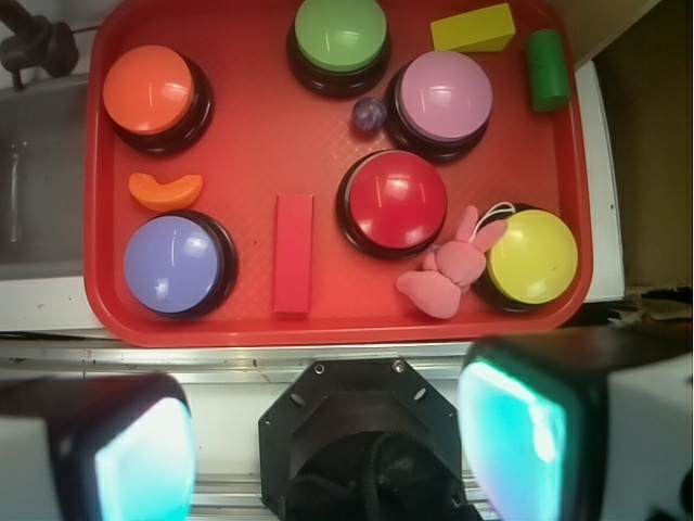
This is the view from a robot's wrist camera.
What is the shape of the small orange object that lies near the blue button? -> A curved crescent
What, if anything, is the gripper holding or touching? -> The gripper is not holding or touching anything.
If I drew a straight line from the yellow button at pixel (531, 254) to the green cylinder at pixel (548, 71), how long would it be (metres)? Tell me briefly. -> The distance is about 0.154 meters.
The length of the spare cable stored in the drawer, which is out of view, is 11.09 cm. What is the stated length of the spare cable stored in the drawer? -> The stated length of the spare cable is 11.09 cm.
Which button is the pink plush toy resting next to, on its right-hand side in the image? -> The yellow button
